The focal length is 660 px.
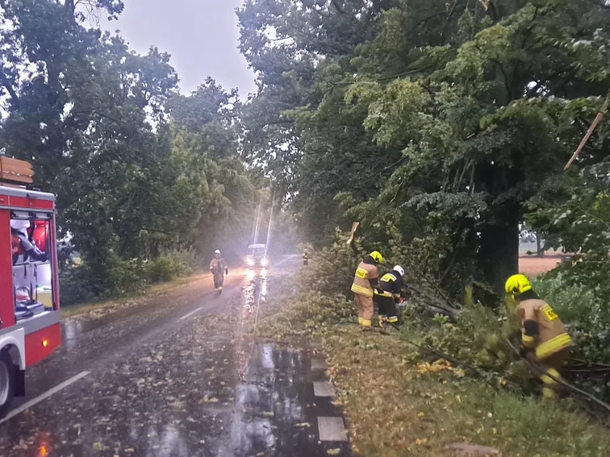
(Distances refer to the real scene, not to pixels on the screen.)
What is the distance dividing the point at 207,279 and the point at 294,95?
1208 centimetres

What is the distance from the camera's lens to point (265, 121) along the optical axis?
22.1m

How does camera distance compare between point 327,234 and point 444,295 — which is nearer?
point 444,295

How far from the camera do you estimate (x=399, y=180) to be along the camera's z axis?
1338cm

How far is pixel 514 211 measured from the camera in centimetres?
1357

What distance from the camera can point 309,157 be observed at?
62.0ft

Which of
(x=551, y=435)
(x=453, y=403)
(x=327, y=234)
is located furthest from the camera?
(x=327, y=234)

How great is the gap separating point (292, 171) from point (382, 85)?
7645mm

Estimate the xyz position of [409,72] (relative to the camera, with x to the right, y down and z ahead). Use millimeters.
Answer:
(2301, -3467, 14699)

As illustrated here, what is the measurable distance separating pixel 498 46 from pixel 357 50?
5770 mm

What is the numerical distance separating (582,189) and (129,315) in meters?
12.4

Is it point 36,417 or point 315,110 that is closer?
point 36,417

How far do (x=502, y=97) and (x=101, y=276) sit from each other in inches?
561

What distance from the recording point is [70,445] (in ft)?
19.1

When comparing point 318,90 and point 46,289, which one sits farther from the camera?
point 318,90

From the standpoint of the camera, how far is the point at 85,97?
18.6m

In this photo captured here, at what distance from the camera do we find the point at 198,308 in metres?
17.4

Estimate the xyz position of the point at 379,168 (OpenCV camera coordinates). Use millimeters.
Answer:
(1896, -1528, 16935)

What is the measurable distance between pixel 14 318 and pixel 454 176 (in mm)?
9349

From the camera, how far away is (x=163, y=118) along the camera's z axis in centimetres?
2298

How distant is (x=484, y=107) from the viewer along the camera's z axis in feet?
40.2

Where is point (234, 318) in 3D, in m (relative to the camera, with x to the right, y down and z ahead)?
(-1.63, 2.07, 14.96)

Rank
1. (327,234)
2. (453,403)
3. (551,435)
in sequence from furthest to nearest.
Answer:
(327,234)
(453,403)
(551,435)
